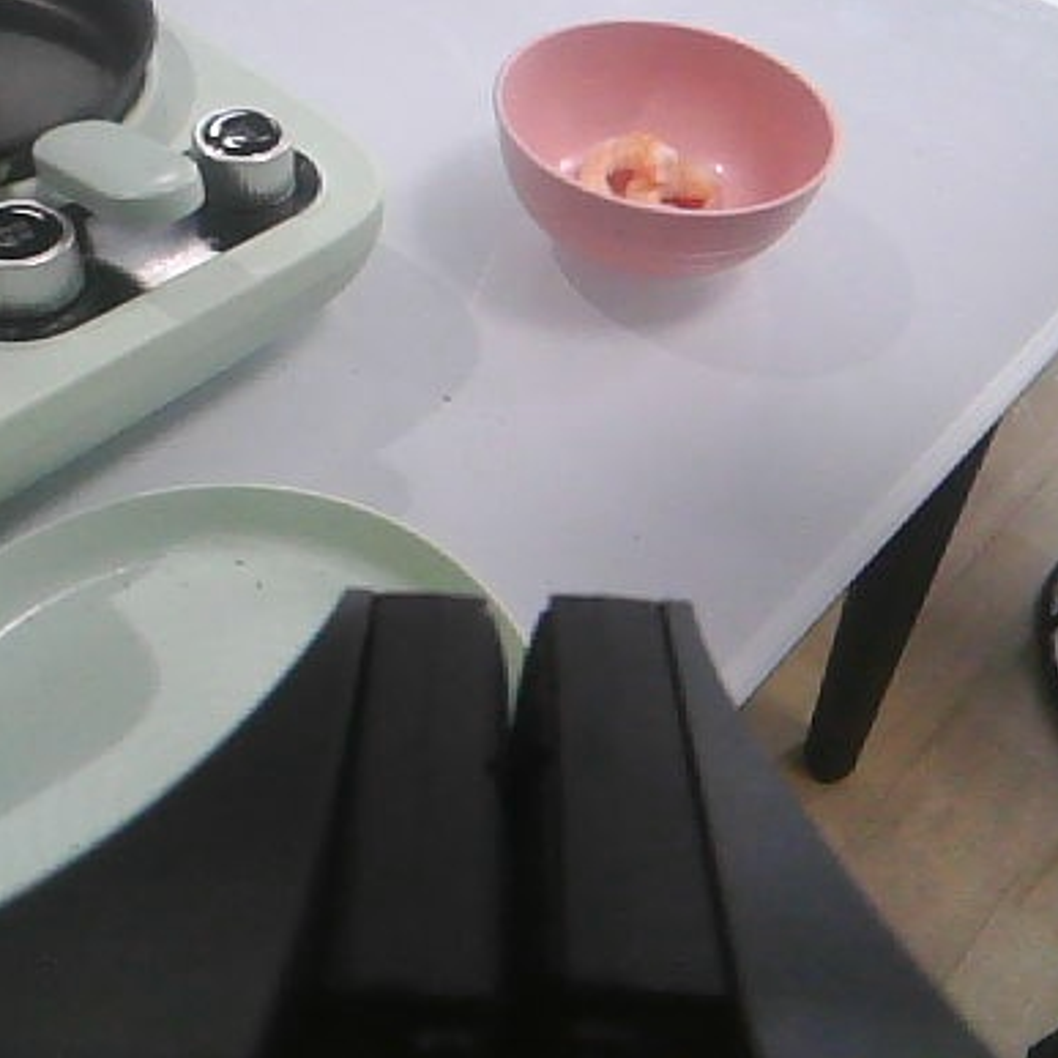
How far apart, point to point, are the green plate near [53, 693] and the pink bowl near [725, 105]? 35.7 cm
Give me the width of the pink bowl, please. 13.3 cm
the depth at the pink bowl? 57.0 cm
